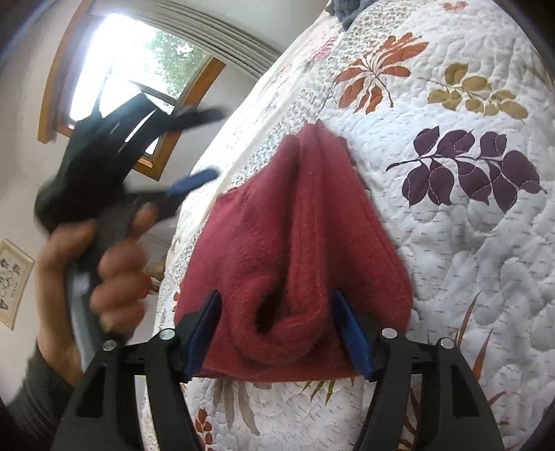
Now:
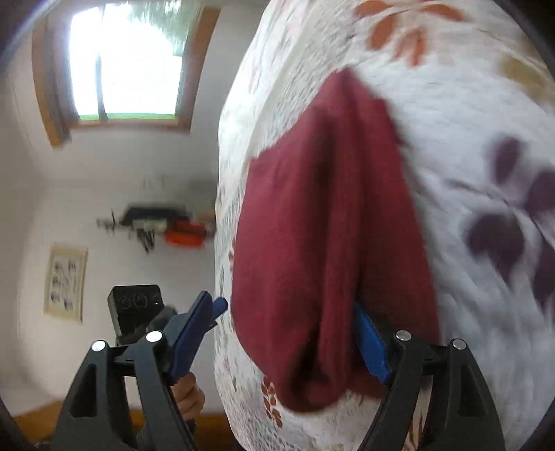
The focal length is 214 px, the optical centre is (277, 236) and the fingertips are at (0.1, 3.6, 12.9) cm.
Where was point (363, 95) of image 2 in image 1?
[329, 135]
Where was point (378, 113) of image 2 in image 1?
[337, 143]
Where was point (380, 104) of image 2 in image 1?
[340, 139]
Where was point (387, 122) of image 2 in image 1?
[342, 147]
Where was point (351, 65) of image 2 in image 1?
[324, 119]
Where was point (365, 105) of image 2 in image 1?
[328, 139]
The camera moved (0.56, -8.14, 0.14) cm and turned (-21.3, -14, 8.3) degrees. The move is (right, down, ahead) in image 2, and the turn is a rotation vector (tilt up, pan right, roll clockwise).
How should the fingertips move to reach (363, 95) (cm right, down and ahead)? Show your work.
Same point in image 1: (329, 135)
Lens distortion: too large to triangulate
Depth by eye ≈ 15.0 cm
Right of the camera ≈ 7.7 cm
Down from the camera ≈ -12.7 cm
From the fingertips = (right, down, depth) - fingertips = (7.7, -12.7, 15.0) - (0.1, 3.6, 12.9) = (7.6, -16.3, 2.1) cm
Between the fingers? no
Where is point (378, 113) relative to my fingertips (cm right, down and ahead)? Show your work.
Same point in image 1: (337, 143)
Lens distortion: large, but it mostly cancels out here
Corrected for the turn = (337, 143) rotated by (21.3, 14, -8.3) degrees = (402, -16)
Parallax in y = -16 - 113 = -129 px
Pixels from centre = -16 - 236 = -252 px
Depth = (focal length · move down - pixels from centre · move ahead) / parallax = (214 · (-8.14) - (-252) · 0.14) / (-129) = (-1741.96 - (-35.28)) / (-129) = -1706.68 / (-129) = 13.2 cm
Right of the camera ≈ 7.9 cm
Down from the camera ≈ -9.6 cm
From the fingertips = (right, down, depth) - fingertips = (7.9, -9.6, 13.2) - (0.1, 3.6, 12.9) = (7.8, -13.2, 0.3) cm
Between the fingers? no
